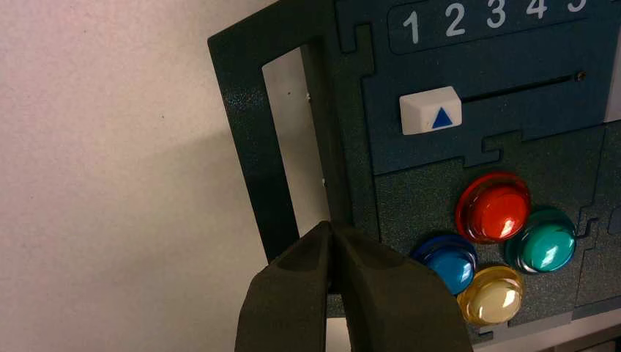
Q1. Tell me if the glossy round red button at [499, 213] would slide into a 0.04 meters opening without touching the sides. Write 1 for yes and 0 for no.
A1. 1

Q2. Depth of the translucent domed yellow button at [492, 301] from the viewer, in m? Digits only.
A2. 0.143

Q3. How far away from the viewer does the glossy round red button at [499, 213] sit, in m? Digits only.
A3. 0.125

